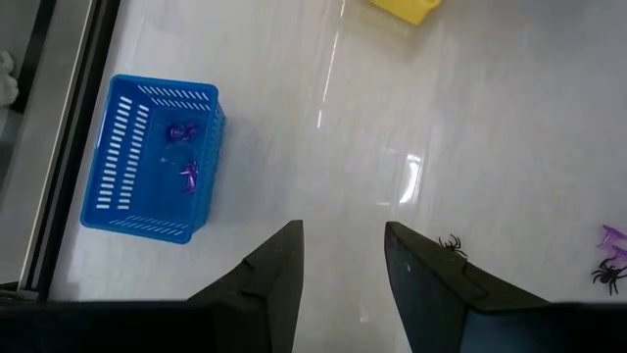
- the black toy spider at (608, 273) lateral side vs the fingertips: right
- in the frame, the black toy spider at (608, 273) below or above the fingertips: below
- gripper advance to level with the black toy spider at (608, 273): 6.3 inches
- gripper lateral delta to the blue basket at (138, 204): left by 8.2 inches
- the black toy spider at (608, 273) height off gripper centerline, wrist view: down by 5.3 inches
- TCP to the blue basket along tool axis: 8.7 inches
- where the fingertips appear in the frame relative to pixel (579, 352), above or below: above
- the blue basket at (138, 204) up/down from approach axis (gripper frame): down by 3.5 inches
